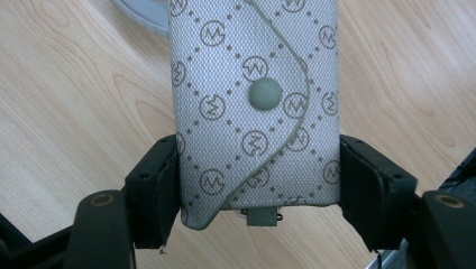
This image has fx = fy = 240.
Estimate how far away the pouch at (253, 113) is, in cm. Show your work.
Real size ~ 5.3 cm
Opposite edges: (176, 115), (337, 112)
Apparent size = sqrt((337 - 176)**2 + (115 - 112)**2) = 161 px
Depth = focal length * real size / apparent size = 240 * 5.3 / 161 = 7.9 cm
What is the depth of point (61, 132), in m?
0.19
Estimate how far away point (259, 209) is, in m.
0.08
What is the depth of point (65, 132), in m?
0.20
